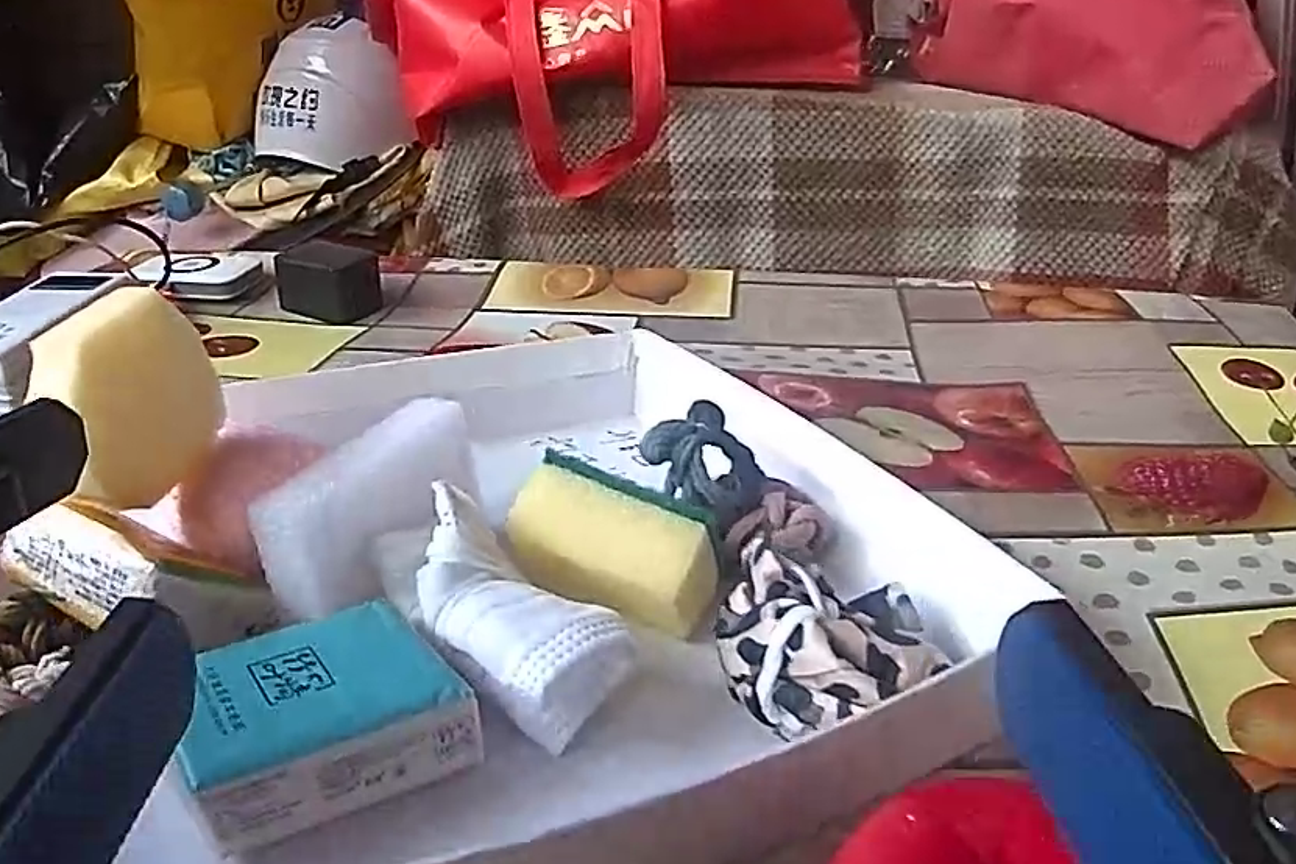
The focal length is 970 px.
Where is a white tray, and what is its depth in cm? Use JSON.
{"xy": [644, 808], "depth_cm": 16.7}
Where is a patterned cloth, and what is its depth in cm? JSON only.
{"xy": [886, 181], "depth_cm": 72.0}
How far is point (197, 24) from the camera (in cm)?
90.2
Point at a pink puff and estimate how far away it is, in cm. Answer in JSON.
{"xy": [245, 463], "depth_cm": 29.2}
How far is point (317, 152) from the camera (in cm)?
91.6
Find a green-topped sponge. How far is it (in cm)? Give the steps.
Position in the image: (609, 540)
Endpoints: (511, 504), (716, 586)
Size in pixels = √((716 - 511)² + (586 - 504)²) = 221 px
Real size ≈ 6.4 cm
Distance = focal length × real size / size in pixels = 970 × 6.4 / 221 = 28.1 cm
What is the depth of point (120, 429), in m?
0.254
